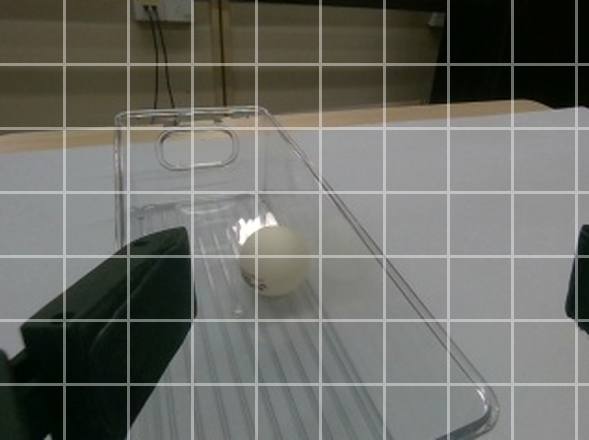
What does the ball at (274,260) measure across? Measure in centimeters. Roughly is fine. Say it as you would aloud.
four centimetres
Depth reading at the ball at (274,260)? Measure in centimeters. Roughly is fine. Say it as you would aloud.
twenty-three centimetres
